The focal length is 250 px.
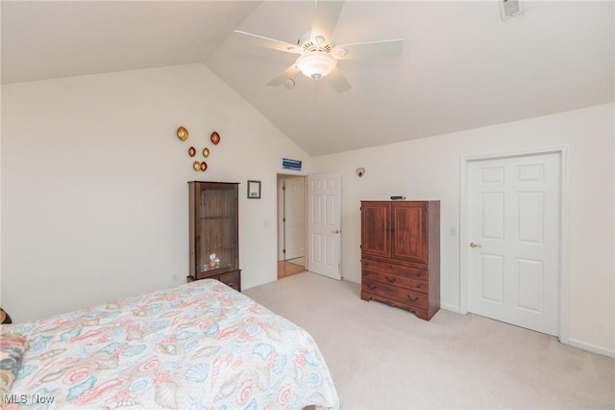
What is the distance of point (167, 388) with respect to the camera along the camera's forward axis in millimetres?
1083

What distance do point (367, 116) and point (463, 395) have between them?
9.85 ft

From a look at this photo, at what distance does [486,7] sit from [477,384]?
2828 millimetres

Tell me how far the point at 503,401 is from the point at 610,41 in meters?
2.71

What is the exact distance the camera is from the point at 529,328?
2.76 m

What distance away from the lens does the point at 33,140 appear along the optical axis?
2.37 m

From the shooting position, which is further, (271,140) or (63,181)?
(271,140)

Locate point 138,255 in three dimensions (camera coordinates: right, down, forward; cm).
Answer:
(-199, 60, 300)

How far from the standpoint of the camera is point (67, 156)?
2537mm

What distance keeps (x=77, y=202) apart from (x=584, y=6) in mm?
4533

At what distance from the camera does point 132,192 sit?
293cm

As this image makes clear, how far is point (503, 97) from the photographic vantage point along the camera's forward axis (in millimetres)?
2527

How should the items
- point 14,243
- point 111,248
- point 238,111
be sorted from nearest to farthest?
point 14,243, point 111,248, point 238,111

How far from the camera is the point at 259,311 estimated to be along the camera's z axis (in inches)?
70.1

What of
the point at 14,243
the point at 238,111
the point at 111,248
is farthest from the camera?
the point at 238,111

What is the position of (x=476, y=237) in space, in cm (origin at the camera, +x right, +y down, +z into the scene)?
(209, 40, 314)

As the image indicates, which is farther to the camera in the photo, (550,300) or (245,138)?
(245,138)

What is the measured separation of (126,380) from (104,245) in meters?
2.21

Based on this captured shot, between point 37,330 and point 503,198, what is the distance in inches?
166

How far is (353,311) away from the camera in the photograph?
3238mm

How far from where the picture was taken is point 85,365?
3.94 feet

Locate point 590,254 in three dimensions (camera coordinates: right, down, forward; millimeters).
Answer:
(2650, 463, 2373)

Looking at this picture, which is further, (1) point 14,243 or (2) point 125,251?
(2) point 125,251
